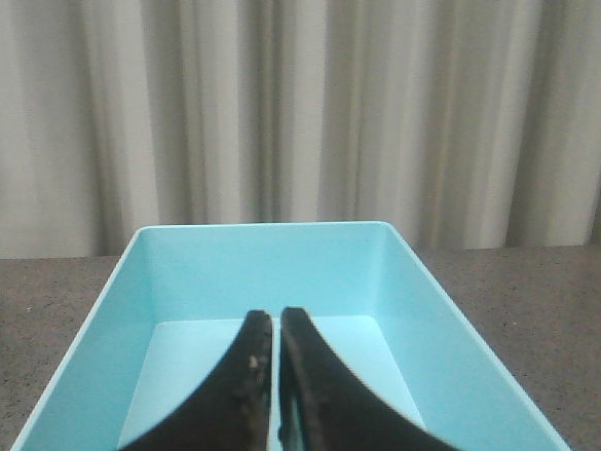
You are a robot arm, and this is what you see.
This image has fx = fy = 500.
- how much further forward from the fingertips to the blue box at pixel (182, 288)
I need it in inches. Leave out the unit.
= 13.6
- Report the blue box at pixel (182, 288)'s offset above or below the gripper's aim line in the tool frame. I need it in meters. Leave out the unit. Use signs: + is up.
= -0.157
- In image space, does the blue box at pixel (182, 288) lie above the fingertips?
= yes
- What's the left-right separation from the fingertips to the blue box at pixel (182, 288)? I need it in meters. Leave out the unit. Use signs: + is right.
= -0.083
